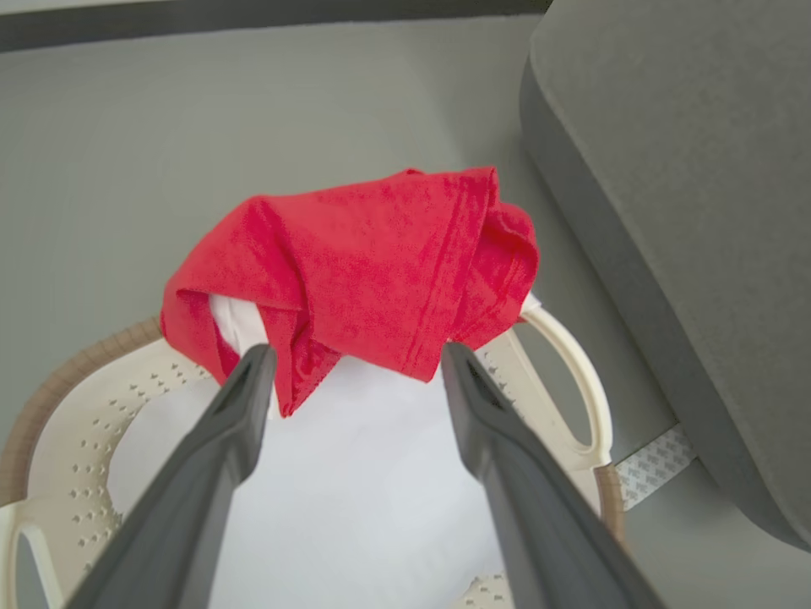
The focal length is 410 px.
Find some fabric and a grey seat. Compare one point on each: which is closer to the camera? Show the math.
Fabric: at (383, 267), depth ≈ 21.0 cm
Grey seat: at (706, 104), depth ≈ 28.1 cm
Compare the depths: 21.0 < 28.1
Answer: fabric
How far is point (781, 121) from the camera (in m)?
0.247
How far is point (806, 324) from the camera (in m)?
0.263
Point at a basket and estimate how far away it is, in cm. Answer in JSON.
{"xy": [53, 502], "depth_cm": 19.6}
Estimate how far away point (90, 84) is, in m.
0.421
